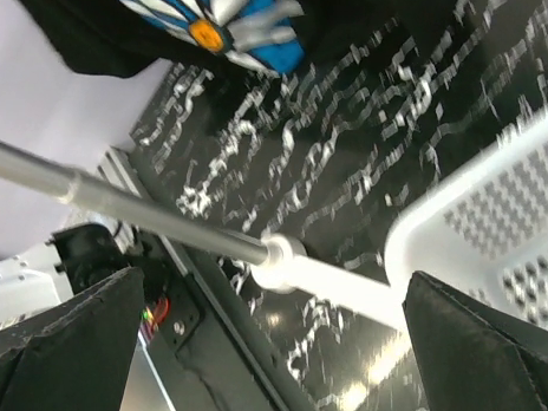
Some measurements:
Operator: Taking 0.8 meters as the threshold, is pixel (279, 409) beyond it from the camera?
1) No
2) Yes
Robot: 1)
